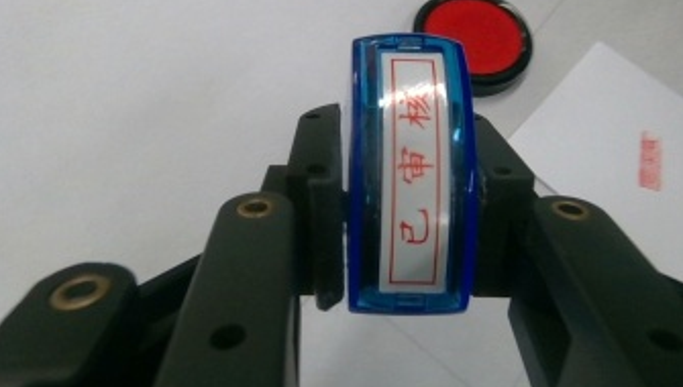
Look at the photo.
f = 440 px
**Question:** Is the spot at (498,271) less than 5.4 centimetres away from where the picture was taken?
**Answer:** No.

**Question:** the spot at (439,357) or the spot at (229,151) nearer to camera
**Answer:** The spot at (439,357).

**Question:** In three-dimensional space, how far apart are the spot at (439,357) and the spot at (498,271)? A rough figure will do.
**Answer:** ~12 centimetres.

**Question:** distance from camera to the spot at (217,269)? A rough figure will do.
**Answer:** ~6 centimetres.

